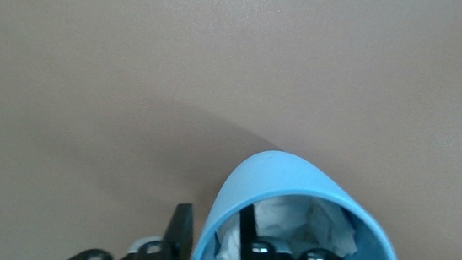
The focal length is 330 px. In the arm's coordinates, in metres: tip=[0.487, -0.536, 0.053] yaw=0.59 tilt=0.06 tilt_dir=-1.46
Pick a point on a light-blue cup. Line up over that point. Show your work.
Light-blue cup: at (271, 174)
Going straight down, the gripper lands at: (214, 223)
Offset right in the picture ≈ 0.028 m
Offset up in the picture ≈ 0.024 m
Picture right, in the arm's axes = (cos(yaw), sin(yaw)) = (cos(0.59), sin(0.59)) = (0.831, 0.556)
Picture up, in the arm's axes = (-sin(yaw), cos(yaw)) = (-0.556, 0.831)
Move = offset right × picture right + offset up × picture up = 0.028 × (0.831, 0.556) + 0.024 × (-0.556, 0.831) = (0.010, 0.036) m
New position = tip + move = (0.487, -0.536) + (0.010, 0.036) = (0.497, -0.500) m
Length of the move = √(0.010² + 0.036²) = 0.037 m
Already lined up (within 0.02 m)? 0.037 ≥ 0.02, so no
